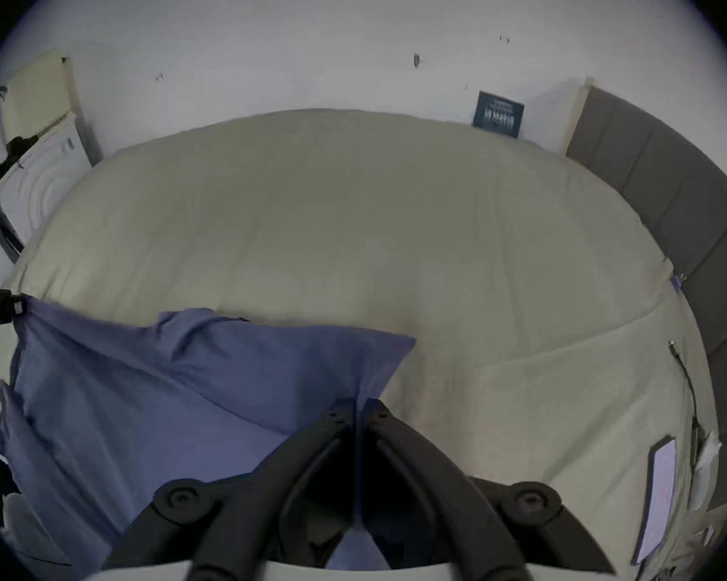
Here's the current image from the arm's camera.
Which is farther out, pixel [415, 372] or pixel [569, 231]? pixel [569, 231]
Would pixel [250, 392] be more than 9 centimeters from the camera in this shot? Yes
Please report the distance between the lens and pixel [161, 215]. [centimetres] Digits only. 27.4
Which is the more faraway one, pixel [234, 324] or pixel [453, 437]? pixel [234, 324]
If I'm looking through this camera, how far away is pixel [170, 340] in centimetres? Digits only. 15.6
From pixel [569, 231], how far is pixel [453, 437] in centimetres? Digits only. 33.5
Now find how far pixel [250, 392] is from pixel [415, 372]. [centimetres] Digits only. 11.6
Now find how far pixel [161, 215] is from pixel [170, 340]. [centimetres] Digits only. 24.2
